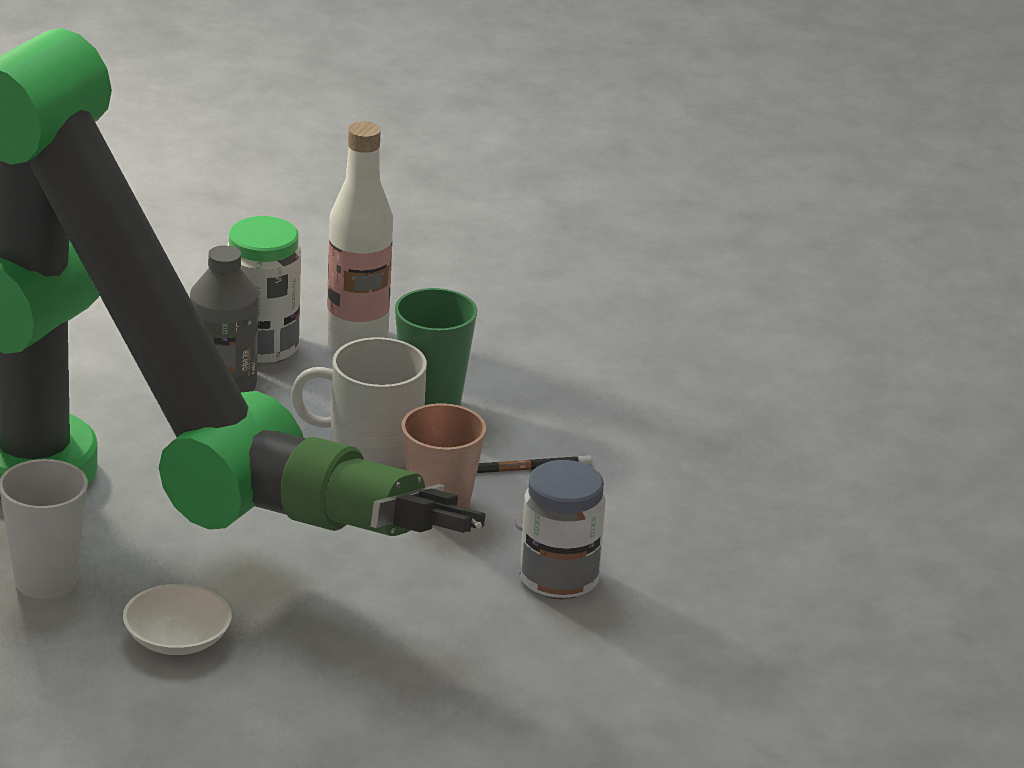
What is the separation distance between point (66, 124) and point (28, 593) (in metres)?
0.401

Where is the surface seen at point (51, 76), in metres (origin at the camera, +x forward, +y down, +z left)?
(2.758, -0.254, 0.380)

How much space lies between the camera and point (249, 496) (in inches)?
110.07

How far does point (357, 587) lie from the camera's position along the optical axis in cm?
287.9

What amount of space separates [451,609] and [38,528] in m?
0.358

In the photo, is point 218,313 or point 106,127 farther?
point 106,127

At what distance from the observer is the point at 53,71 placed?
2.761 m

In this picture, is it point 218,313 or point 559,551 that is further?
point 218,313

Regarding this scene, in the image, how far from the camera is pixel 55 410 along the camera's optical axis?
2.943m

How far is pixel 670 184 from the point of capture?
3.530 meters

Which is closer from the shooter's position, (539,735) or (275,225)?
(539,735)

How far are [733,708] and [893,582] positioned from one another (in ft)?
0.801

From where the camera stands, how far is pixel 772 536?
2980 millimetres

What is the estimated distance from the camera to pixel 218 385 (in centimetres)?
280.6

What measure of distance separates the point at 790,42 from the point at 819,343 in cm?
66.9

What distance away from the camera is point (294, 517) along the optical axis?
278.9 centimetres

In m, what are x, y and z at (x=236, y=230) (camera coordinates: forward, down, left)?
(3.136, -0.144, 0.258)

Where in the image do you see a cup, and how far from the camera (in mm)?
(44, 524), 2789 mm
